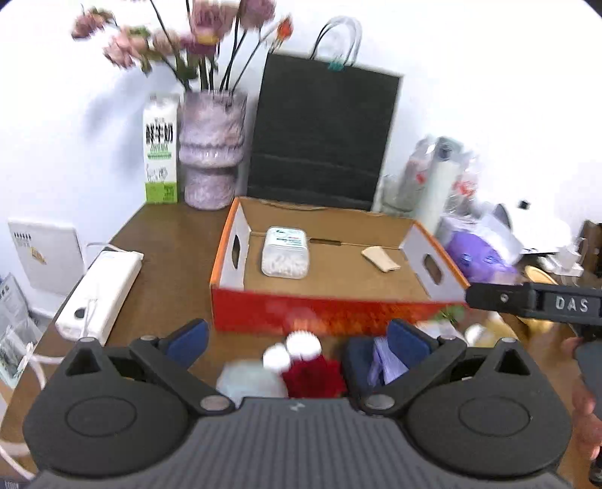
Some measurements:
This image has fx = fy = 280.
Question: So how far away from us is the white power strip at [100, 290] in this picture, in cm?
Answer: Approx. 27.8 cm

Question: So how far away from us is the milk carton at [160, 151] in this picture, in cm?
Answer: Approx. 48.6 cm

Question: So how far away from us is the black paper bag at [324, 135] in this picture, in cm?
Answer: Approx. 48.4 cm

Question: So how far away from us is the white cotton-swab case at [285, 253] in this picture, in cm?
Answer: Approx. 39.1 cm

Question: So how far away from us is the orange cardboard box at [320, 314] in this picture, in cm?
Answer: Approx. 29.1 cm

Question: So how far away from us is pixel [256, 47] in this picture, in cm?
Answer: Approx. 46.1 cm

